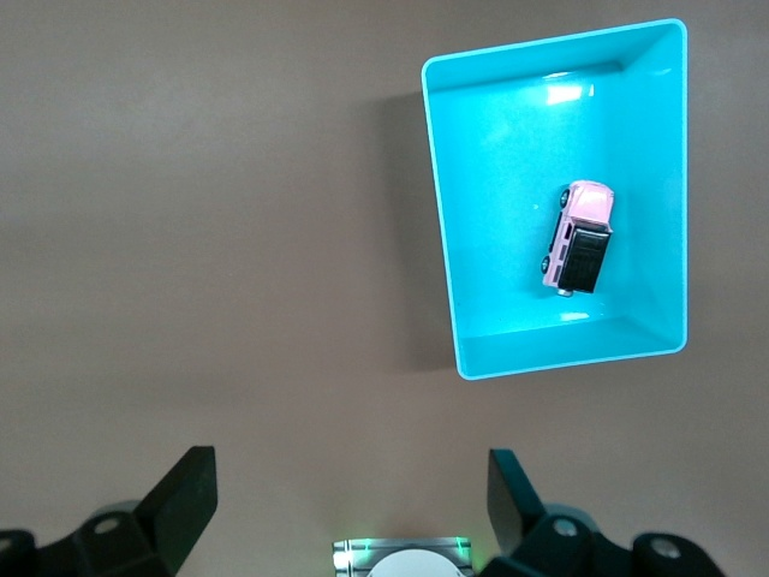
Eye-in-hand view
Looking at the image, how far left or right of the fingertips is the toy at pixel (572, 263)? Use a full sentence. Taken left-right from the claw, the toy at pixel (572, 263) is located 21.8 centimetres right.
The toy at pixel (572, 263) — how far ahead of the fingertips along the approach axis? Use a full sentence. Measured along the approach axis, the fingertips are short of the toy at pixel (572, 263) by 35.2 centimetres.
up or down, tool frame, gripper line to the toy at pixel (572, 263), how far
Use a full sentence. In the gripper frame, the vertical correction needed to align with the toy at pixel (572, 263) is 4.8 centimetres up.
